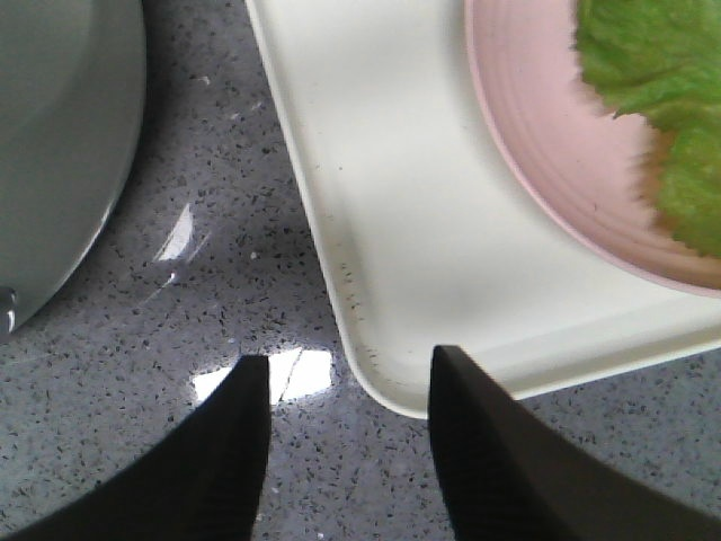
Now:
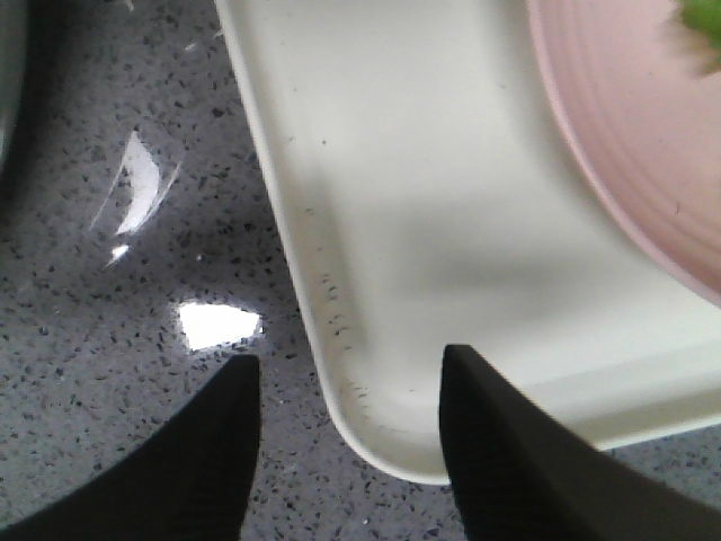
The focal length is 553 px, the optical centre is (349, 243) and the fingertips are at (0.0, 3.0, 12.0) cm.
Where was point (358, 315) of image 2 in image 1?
[368, 295]
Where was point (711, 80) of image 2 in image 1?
[611, 119]
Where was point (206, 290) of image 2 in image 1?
[256, 278]
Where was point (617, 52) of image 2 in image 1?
[543, 99]
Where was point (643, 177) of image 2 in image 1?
[568, 185]
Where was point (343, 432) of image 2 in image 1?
[358, 378]
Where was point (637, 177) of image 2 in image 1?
[562, 185]
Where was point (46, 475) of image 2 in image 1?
[130, 426]
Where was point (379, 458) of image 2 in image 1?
[385, 398]
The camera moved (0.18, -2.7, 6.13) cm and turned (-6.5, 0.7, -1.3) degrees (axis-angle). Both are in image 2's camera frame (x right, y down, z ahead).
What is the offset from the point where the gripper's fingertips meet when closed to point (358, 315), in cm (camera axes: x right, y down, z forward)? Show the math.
In image 1: (368, 295)
Lens distortion: small
Corrected for the turn = (368, 295) rotated by (6.5, -0.7, 1.3) degrees = (361, 232)
Parallax in y = 232 - 315 = -83 px
Pixels from centre = 232 - 243 = -11 px
Depth = (focal length * move down - pixels from centre * move ahead) / parallax = (553 * (-2.7) - (-11) * 6.13) / (-83) = (-1493.1 - (-67.43)) / (-83) = -1425.67 / (-83) = 17.2 cm
Right of the camera = (x - centre x) * depth / focal length = (358 - 349) * 17.2 / 553 = 0.3 cm
Down from the camera = (y - centre y) * depth / focal length = (315 - 243) * 17.2 / 553 = 2.2 cm
From the fingertips = (right, down, depth) - fingertips = (0.3, 2.2, 17.2) - (0.0, 3.0, 12.0) = (0.3, -0.8, 5.2) cm
Would closing now pinch that exact spot? no
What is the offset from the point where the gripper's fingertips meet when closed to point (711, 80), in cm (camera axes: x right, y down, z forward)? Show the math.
In image 1: (611, 119)
Lens distortion: small
Corrected for the turn = (611, 119) rotated by (6.5, -0.7, 1.3) degrees = (615, 58)
Parallax in x = 615 - 711 = -96 px
Pixels from centre = 615 - 349 = 266 px
Depth = (focal length * move right - pixels from centre * move ahead) / parallax = (553 * 0.18 - 266 * 6.13) / (-96) = (99.54 - 1630.58) / (-96) = -1531.04 / (-96) = 15.9 cm
Right of the camera = (x - centre x) * depth / focal length = (711 - 349) * 15.9 / 553 = 10.4 cm
Down from the camera = (y - centre y) * depth / focal length = (80 - 243) * 15.9 / 553 = -4.7 cm
From the fingertips = (right, down, depth) - fingertips = (10.4, -4.7, 15.9) - (0.0, 3.0, 12.0) = (10.4, -7.7, 3.9) cm
Would closing now pinch that exact spot? no
